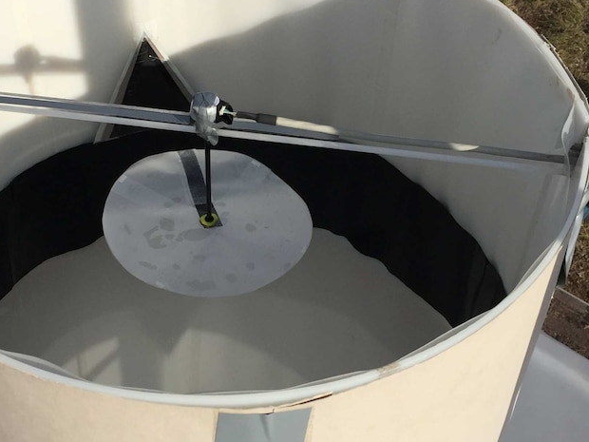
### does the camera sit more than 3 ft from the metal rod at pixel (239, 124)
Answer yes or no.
yes

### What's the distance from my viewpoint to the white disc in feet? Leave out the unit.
5.6

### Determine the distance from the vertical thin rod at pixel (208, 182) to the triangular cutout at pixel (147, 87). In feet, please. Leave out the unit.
0.9

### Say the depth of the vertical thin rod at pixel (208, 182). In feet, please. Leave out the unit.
5.5

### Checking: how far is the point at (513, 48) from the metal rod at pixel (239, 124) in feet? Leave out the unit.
1.1

